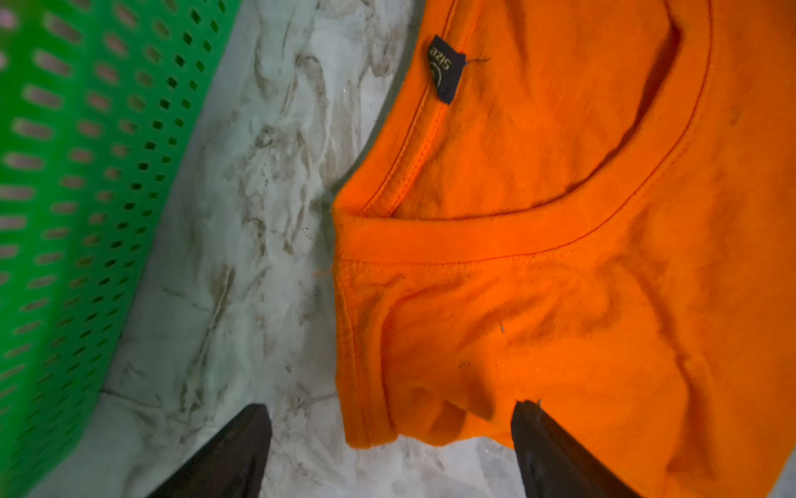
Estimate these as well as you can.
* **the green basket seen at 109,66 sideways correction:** left: 81 millimetres
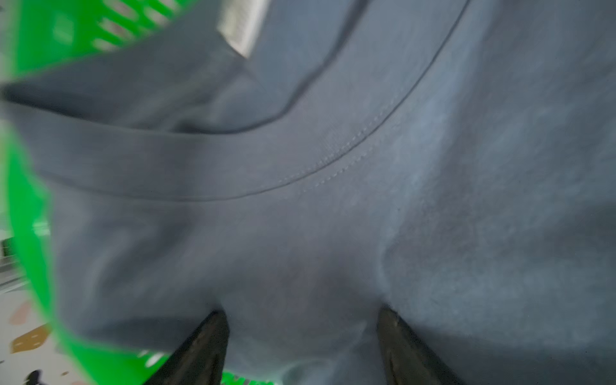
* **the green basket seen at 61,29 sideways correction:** left: 80 millimetres
